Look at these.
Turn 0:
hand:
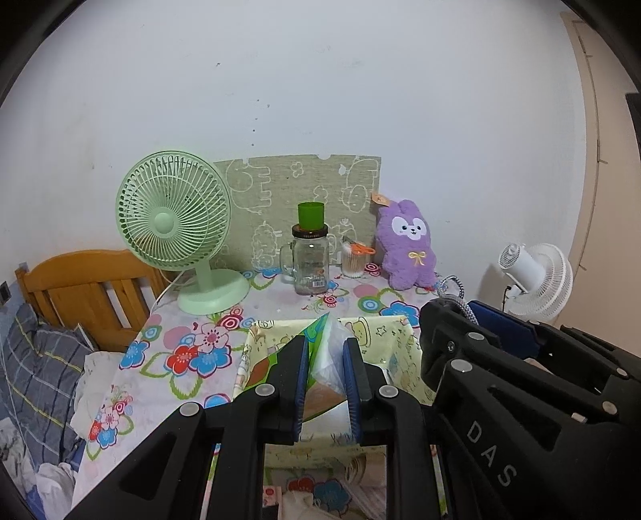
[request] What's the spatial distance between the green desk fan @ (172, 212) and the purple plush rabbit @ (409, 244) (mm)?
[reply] They're about 471 millimeters apart.
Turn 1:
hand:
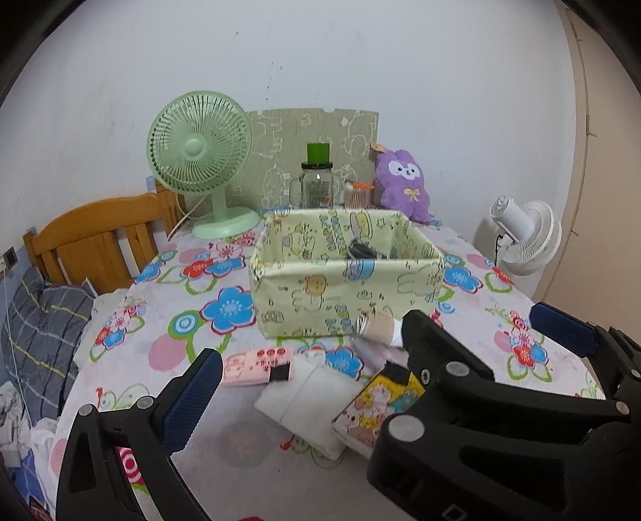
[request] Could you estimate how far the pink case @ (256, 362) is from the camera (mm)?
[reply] I'd say 224 millimeters.
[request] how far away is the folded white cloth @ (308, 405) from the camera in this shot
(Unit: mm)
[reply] Close to 184 millimeters.
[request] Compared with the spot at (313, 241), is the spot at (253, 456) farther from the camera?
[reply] No.
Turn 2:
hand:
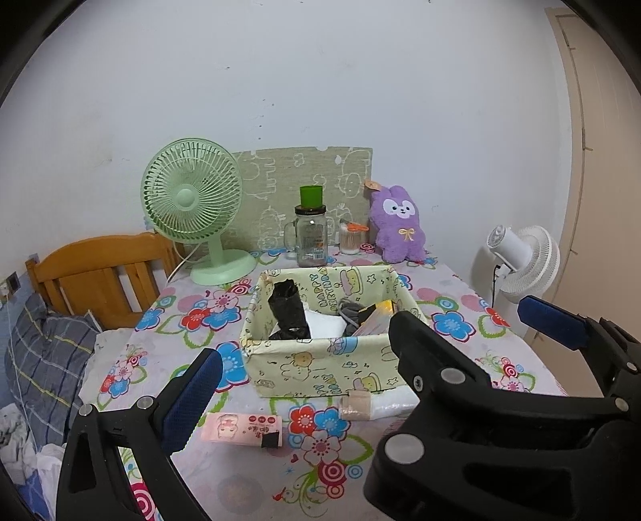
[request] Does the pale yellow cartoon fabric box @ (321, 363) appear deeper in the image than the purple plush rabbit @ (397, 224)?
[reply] No.
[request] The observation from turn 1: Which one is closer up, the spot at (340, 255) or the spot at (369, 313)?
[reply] The spot at (369, 313), I think.
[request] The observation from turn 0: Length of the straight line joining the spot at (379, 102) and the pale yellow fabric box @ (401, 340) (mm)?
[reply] Looks like 529 millimeters.
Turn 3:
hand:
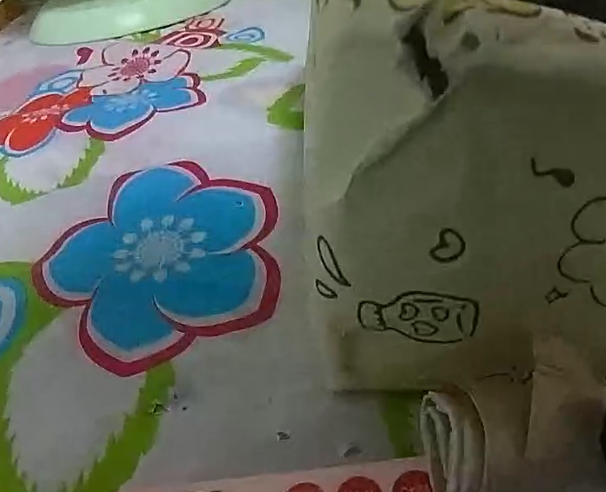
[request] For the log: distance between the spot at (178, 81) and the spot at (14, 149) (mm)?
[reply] ~94 millimeters
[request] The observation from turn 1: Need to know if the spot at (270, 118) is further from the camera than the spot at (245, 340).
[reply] Yes.
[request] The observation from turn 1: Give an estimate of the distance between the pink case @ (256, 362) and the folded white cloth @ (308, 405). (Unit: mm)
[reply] I'd say 70 millimeters.
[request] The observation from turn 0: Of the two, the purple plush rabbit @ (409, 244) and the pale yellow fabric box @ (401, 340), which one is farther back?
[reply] Farther: the purple plush rabbit
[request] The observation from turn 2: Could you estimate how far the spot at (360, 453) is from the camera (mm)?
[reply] The spot at (360, 453) sits about 207 millimeters away.
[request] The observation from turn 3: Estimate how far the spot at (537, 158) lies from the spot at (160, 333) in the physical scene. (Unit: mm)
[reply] Estimated: 111 millimeters.
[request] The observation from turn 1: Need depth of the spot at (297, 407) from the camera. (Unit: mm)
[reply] About 183 millimeters.
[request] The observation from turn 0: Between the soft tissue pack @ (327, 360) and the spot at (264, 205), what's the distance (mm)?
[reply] 523 millimeters
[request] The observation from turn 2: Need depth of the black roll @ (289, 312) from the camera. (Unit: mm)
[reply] Depth: 236 millimeters.
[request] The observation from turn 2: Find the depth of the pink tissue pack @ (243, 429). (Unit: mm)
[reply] Its depth is about 224 millimeters.
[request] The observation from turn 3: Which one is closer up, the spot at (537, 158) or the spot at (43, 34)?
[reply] The spot at (537, 158), by the look of it.
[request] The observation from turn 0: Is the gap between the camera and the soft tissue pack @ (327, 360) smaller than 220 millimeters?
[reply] Yes.
